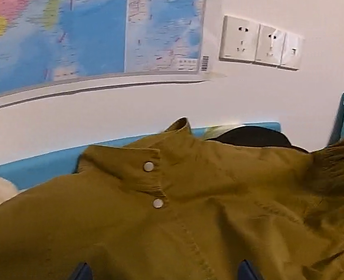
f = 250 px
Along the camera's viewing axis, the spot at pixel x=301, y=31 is 513mm out.
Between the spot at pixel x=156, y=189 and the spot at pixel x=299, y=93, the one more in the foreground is the spot at pixel x=156, y=189.
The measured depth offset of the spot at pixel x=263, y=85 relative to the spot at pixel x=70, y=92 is 172mm.
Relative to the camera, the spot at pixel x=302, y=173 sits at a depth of 387mm.
